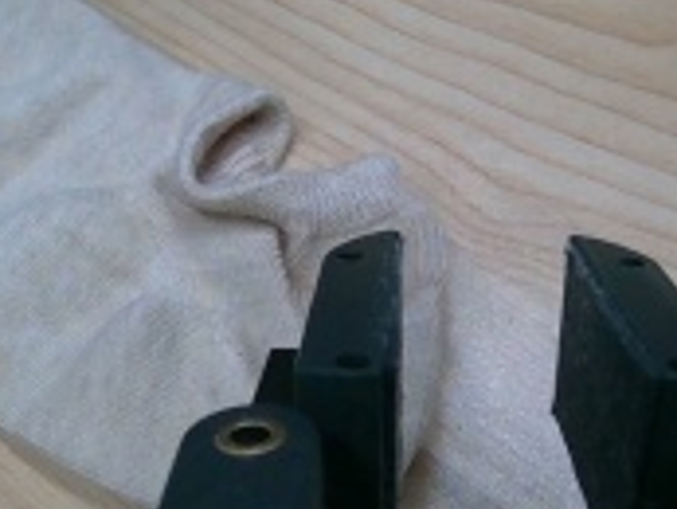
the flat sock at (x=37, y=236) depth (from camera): 16.7 centimeters
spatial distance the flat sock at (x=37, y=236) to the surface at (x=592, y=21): 12.7 centimeters
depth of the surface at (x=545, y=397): 13.1 centimeters
